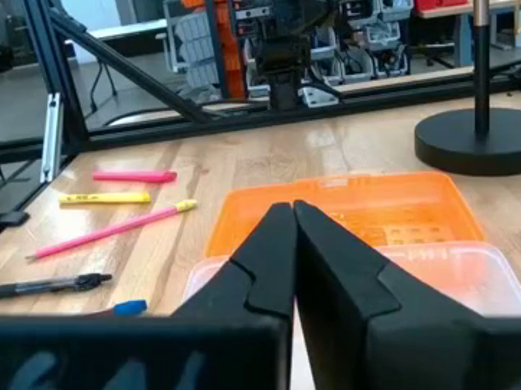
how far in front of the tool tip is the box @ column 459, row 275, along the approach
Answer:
I'd say 169mm.
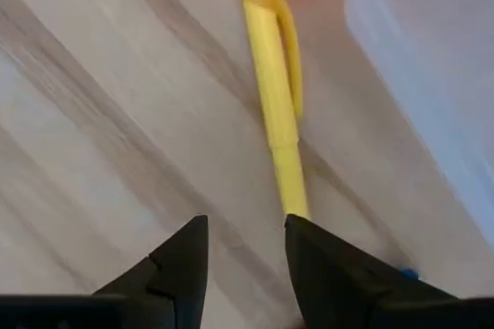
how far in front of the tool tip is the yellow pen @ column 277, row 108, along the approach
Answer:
I'd say 28mm.
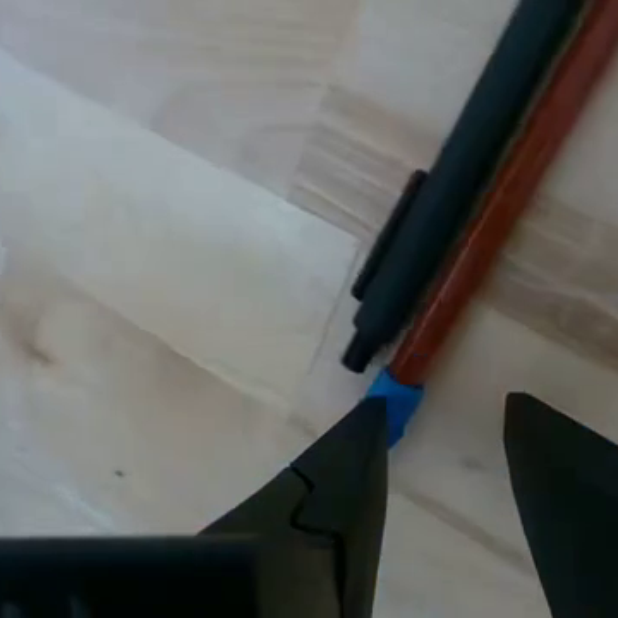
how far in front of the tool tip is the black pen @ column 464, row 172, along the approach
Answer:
I'd say 6mm.
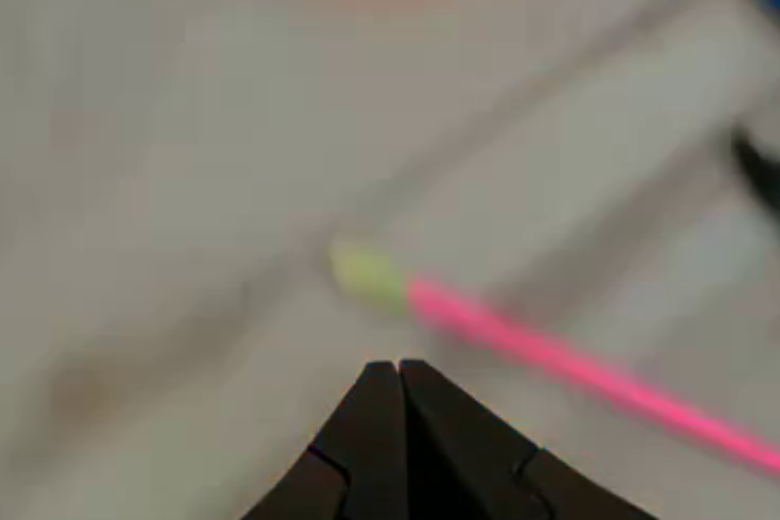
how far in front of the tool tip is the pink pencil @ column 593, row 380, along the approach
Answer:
I'd say 102mm.
